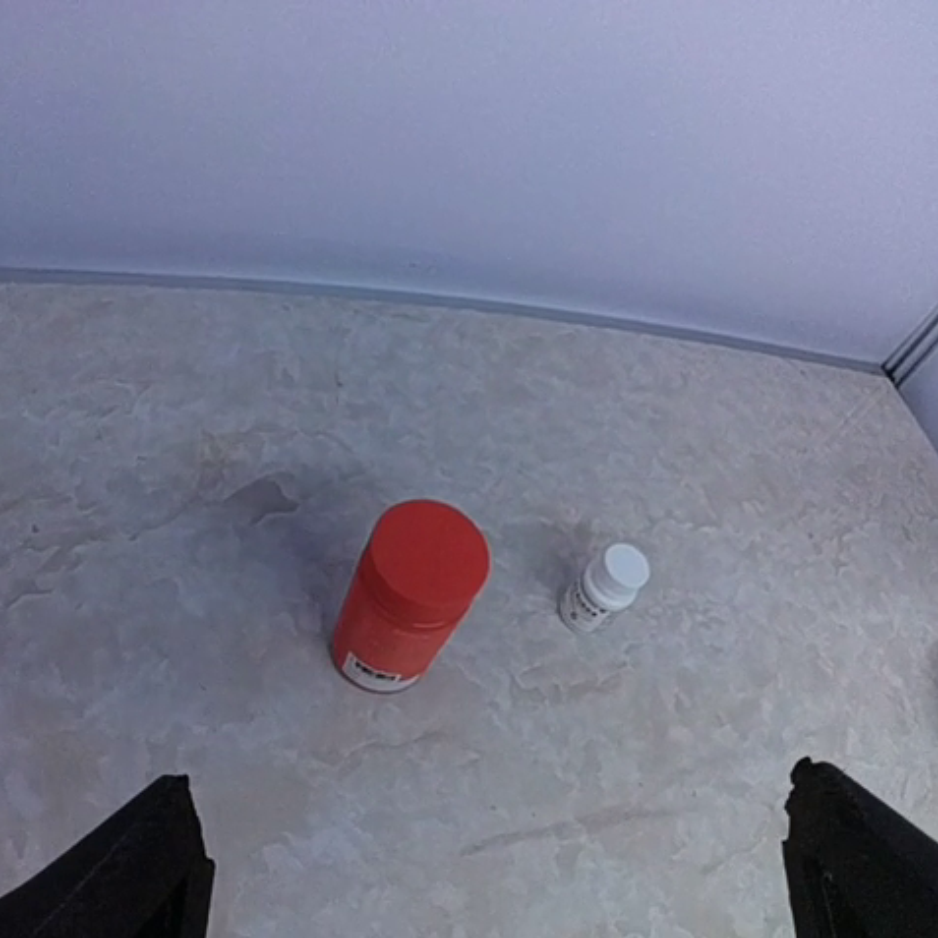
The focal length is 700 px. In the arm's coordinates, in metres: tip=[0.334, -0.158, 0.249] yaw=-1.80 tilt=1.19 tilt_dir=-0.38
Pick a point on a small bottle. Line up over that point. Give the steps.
Small bottle: pixel (604, 585)
Going straight down, the gripper lands at: (311, 910)
Error right in the image ≈ 0.138 m
Error up in the image ≈ 0.175 m
Image right, in the arm's axes = (cos(yaw), sin(yaw)) = (cos(-1.80), sin(-1.80)) = (-0.227, -0.974)
Image up, in the arm's axes = (-sin(yaw), cos(yaw)) = (0.974, -0.227)
Move = error right × image right + error up × image up = 0.138 × (-0.227, -0.974) + 0.175 × (0.974, -0.227) = (0.139, -0.174) m
Target = tip + move = (0.334, -0.158) + (0.139, -0.174) = (0.473, -0.332) m
Length of the move = √(0.139² + (-0.174)²) = 0.223 m
Lined up before the move (within 0.02 m)? 0.223 ≥ 0.02, so no
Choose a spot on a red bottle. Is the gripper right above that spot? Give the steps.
Red bottle: pixel (411, 620)
Going straight down, the gripper lands at: (311, 910)
Error right in the image ≈ 0.021 m
Error up in the image ≈ 0.113 m
Image right, in the arm's axes = (cos(yaw), sin(yaw)) = (cos(-1.80), sin(-1.80)) = (-0.227, -0.974)
Image up, in the arm's axes = (-sin(yaw), cos(yaw)) = (0.974, -0.227)
Move = error right × image right + error up × image up = 0.021 × (-0.227, -0.974) + 0.113 × (0.974, -0.227) = (0.105, -0.046) m
Target = tip + move = (0.334, -0.158) + (0.105, -0.046) = (0.439, -0.204) m
Length of the move = √(0.105² + (-0.046)²) = 0.115 m
Lined up (within 0.02 m)? 0.115 ≥ 0.02, so no
